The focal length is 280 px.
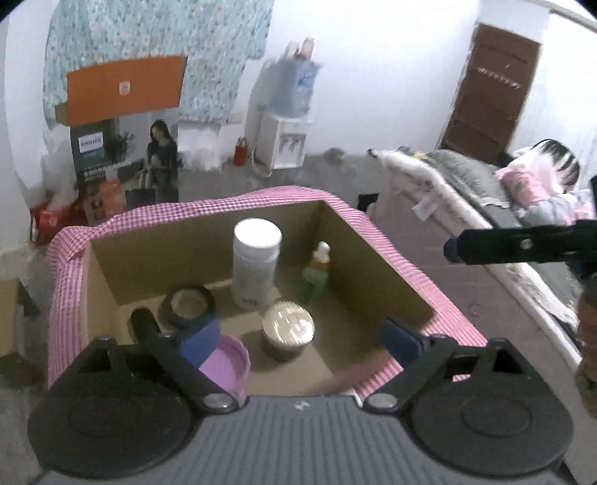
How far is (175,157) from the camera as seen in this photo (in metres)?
1.01

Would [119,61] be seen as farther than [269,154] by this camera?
No

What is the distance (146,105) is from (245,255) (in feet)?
2.93

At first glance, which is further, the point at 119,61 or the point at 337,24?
the point at 337,24

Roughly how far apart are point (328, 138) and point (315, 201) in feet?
6.37

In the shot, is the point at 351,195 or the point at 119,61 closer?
the point at 119,61

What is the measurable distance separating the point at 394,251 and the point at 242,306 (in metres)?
0.31

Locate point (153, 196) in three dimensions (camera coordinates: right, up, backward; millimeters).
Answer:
(-633, 250, -1058)

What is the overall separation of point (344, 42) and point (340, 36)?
0.193ft

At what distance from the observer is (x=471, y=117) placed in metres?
2.34

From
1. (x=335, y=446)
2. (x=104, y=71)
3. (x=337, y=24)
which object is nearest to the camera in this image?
(x=335, y=446)

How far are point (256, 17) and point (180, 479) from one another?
191.0cm

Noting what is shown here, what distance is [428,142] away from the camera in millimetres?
2692

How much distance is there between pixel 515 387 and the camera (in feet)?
0.18

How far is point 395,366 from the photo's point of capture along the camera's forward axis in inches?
12.54

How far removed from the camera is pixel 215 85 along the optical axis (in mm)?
1429

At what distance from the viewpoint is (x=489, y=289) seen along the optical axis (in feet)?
1.91

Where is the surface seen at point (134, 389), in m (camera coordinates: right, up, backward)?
(-0.044, -0.035, -0.057)

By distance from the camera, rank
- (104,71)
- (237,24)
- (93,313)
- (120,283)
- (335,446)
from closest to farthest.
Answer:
1. (335,446)
2. (93,313)
3. (120,283)
4. (104,71)
5. (237,24)

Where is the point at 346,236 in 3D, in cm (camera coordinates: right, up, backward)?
(5.7, 2.4, -34.7)

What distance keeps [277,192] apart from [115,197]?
0.80m

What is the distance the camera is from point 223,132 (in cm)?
167.8

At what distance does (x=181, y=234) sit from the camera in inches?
11.57
